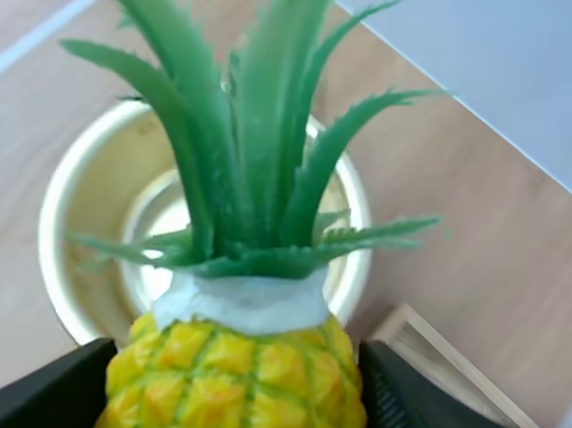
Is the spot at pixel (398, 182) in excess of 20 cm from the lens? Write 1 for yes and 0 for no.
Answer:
1
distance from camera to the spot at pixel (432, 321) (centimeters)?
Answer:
29.7 cm
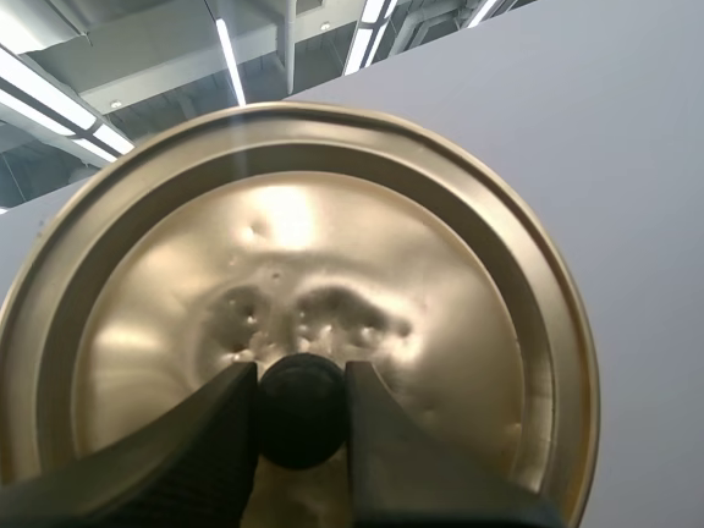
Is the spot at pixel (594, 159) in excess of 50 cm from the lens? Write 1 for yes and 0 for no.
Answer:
0
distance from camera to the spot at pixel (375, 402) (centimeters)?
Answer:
9.7 cm
